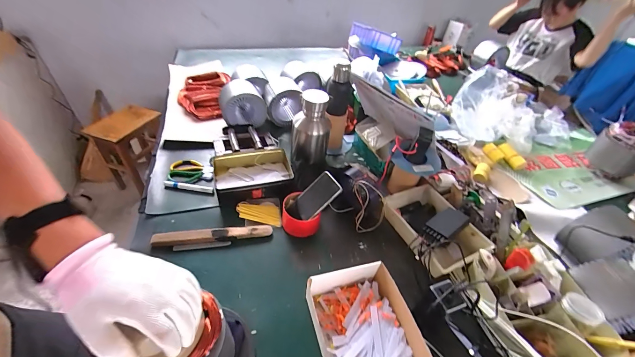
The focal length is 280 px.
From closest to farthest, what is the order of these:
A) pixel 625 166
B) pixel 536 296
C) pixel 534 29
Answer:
pixel 536 296
pixel 625 166
pixel 534 29

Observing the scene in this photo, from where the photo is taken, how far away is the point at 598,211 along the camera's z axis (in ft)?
2.324

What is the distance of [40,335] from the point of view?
460mm

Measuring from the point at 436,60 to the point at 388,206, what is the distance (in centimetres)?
136.1

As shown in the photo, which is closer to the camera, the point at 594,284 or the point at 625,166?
the point at 594,284

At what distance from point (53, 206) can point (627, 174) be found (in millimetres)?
1611

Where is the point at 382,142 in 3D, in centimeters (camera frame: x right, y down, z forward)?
(22.2, -12.2, 94.2)

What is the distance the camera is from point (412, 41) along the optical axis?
2.332 meters

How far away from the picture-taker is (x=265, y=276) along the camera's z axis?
2.124 feet

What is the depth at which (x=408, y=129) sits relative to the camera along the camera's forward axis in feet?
2.913

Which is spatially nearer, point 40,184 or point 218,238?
point 40,184

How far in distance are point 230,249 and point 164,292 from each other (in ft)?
1.241

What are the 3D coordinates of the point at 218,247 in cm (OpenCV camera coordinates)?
(-24.6, 17.0, 68.8)

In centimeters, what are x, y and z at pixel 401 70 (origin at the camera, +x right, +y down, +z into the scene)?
(42.6, -54.8, 141.2)

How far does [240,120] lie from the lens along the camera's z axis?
102.8 centimetres

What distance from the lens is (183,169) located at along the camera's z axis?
33.66 inches

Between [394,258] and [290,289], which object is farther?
[394,258]

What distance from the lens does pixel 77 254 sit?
0.316 metres

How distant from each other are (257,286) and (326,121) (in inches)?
20.17

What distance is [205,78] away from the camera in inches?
50.96

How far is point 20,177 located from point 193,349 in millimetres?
297

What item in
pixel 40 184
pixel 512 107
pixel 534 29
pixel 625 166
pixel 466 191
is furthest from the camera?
pixel 534 29

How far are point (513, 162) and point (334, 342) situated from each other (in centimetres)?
93.7
